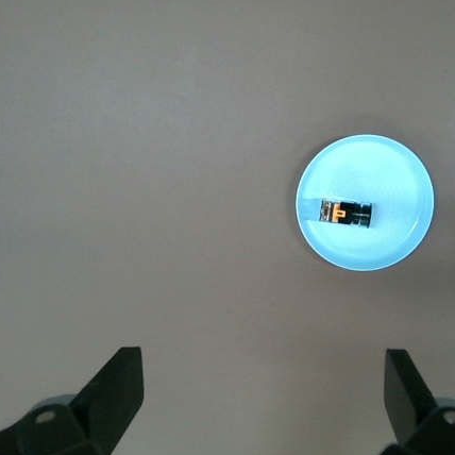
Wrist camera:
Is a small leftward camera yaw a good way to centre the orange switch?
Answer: no
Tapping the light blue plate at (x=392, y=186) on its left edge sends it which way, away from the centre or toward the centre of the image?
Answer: away from the centre
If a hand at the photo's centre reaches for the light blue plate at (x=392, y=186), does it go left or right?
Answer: right
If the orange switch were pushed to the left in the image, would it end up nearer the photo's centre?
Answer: yes
